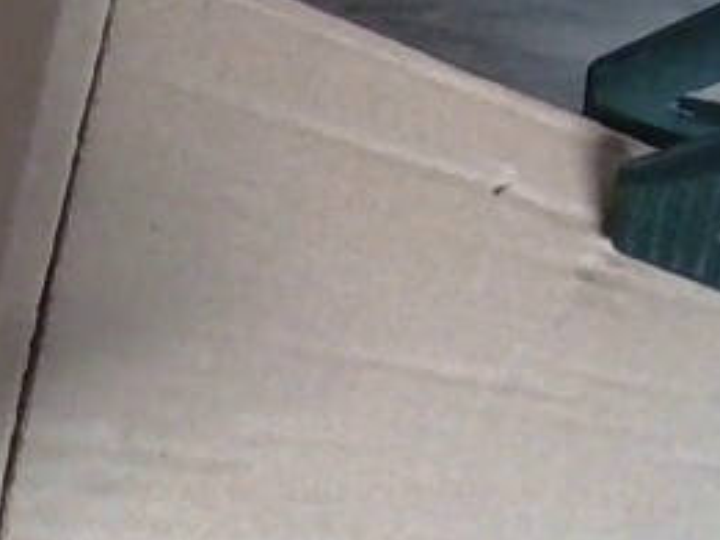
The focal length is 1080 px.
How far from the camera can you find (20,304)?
11.3 centimetres

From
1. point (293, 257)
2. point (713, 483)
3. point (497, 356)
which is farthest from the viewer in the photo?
point (713, 483)

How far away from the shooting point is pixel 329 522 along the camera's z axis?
14.4 cm

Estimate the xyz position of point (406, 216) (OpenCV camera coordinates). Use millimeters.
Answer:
(6, -7, 147)

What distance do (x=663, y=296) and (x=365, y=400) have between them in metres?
0.06

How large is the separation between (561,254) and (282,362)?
0.173ft

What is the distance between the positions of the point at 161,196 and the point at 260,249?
0.051 ft

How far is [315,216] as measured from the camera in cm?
13.7

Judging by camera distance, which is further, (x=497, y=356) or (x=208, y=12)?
(x=497, y=356)

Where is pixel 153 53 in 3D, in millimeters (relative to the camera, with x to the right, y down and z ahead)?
(-23, -24, 119)

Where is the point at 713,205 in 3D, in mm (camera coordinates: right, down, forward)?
(50, -9, 165)

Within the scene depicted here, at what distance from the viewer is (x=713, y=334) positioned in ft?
0.64

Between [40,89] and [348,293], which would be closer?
[40,89]

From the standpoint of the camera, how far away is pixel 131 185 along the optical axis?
0.12m

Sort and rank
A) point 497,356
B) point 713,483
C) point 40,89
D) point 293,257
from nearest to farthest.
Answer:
point 40,89 → point 293,257 → point 497,356 → point 713,483

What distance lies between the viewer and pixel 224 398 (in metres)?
0.13

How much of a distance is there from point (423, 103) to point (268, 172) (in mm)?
27

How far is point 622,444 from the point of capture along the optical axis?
0.598ft

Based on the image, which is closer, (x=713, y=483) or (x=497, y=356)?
(x=497, y=356)

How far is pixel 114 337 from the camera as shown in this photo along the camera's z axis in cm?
12.0

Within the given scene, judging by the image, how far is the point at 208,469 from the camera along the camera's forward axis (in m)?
0.13

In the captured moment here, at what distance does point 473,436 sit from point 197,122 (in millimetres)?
65

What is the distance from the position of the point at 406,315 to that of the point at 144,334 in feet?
0.13
